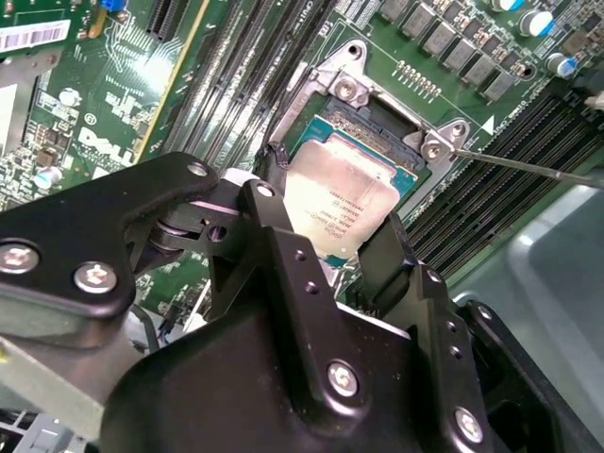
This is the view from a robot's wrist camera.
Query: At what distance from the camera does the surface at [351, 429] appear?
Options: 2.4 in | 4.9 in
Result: 2.4 in
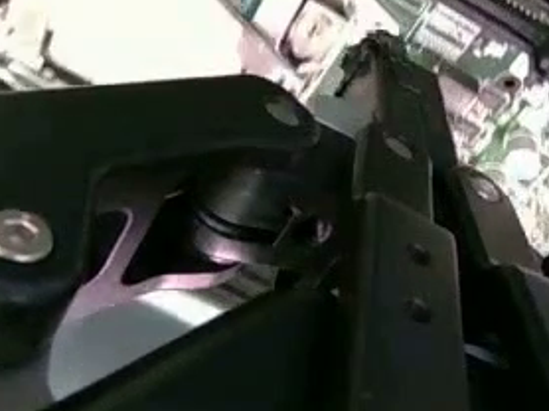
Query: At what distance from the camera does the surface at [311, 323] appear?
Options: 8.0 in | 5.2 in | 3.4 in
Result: 3.4 in
